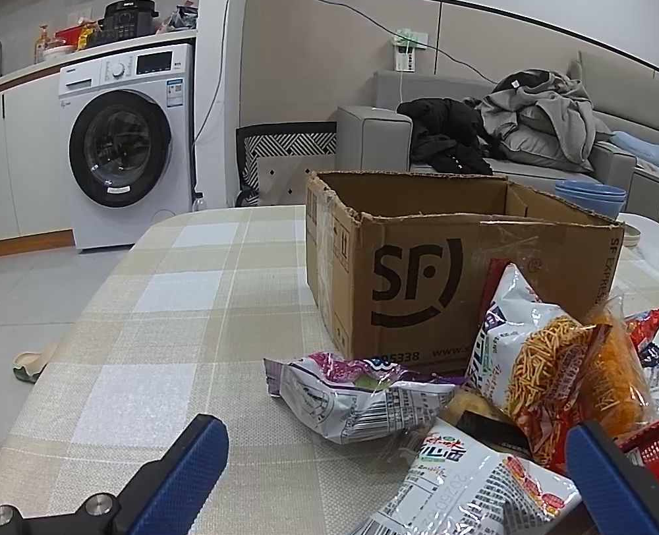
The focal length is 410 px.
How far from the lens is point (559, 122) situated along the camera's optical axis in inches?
89.34

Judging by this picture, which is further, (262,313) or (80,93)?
(80,93)

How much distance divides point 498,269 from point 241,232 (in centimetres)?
48.5

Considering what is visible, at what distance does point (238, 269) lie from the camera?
1.842 feet

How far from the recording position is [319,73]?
273.1cm

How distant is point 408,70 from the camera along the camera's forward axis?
2764mm

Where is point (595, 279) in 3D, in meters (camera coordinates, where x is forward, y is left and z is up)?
(0.338, -0.258, -0.006)

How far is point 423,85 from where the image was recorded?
275.2 cm

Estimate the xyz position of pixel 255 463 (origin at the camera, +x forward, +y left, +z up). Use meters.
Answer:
(0.268, 0.058, -0.139)

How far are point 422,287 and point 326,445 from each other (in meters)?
0.143

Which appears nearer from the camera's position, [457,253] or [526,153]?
[457,253]

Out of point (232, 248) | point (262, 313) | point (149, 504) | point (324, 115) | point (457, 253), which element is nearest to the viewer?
point (149, 504)

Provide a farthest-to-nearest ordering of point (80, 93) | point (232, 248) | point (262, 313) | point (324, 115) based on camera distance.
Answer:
point (324, 115) → point (80, 93) → point (232, 248) → point (262, 313)

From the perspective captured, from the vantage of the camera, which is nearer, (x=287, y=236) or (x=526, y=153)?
(x=287, y=236)

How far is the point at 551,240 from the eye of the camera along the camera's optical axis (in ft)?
1.024

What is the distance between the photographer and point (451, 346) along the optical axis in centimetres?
34.3

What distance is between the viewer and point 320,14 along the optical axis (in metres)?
2.533

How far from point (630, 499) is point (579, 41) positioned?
3.842m

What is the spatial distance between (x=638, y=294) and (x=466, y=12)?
2930mm

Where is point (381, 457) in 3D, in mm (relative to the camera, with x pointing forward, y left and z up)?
(272, -34, -137)

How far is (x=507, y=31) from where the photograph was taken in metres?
2.621

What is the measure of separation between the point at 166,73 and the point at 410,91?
66.93 inches

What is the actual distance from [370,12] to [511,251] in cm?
290.8
